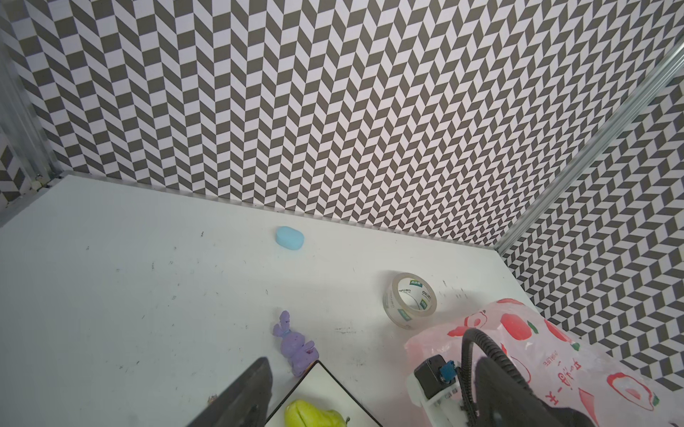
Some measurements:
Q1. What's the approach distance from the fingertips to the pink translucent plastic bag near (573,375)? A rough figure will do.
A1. 16 centimetres

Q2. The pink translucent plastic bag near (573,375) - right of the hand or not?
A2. Yes

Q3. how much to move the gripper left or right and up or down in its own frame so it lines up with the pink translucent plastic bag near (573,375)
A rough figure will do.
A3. Right: 31 centimetres, down: 25 centimetres

